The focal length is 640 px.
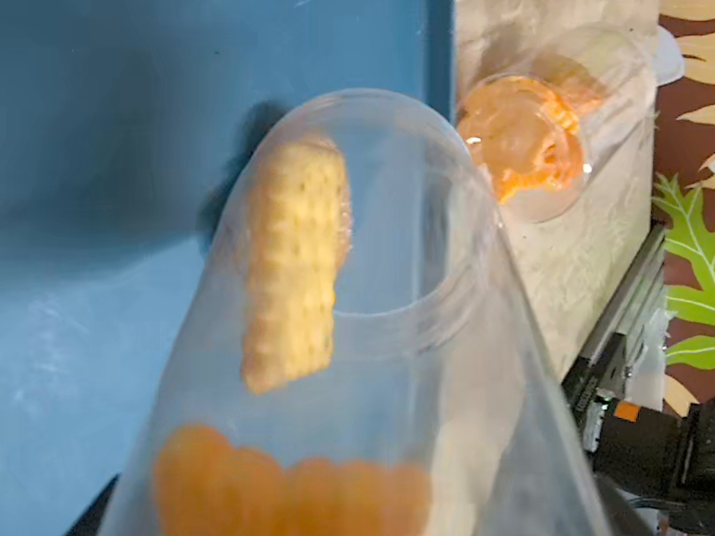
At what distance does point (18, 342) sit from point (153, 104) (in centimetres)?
5.9

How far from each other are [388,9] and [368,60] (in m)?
0.021

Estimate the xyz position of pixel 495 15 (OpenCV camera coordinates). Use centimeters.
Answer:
(7.0, -12.1, 30.9)

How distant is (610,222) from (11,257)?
1.687 feet

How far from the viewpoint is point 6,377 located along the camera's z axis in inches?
5.63

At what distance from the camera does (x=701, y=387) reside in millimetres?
809

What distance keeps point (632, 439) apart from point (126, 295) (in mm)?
454

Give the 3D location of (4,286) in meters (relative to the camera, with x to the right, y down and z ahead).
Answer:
(-0.074, 0.003, 0.138)

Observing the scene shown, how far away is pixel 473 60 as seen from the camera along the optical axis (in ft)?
0.977

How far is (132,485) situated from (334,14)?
155 millimetres

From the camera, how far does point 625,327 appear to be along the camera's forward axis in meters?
0.630

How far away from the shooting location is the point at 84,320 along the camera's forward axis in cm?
15.4

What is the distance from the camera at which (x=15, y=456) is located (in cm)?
14.9

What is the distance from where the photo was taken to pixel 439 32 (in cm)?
25.0

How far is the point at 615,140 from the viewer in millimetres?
329

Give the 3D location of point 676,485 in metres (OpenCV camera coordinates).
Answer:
(0.229, 0.141, 0.489)

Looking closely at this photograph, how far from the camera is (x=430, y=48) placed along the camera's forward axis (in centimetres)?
25.2
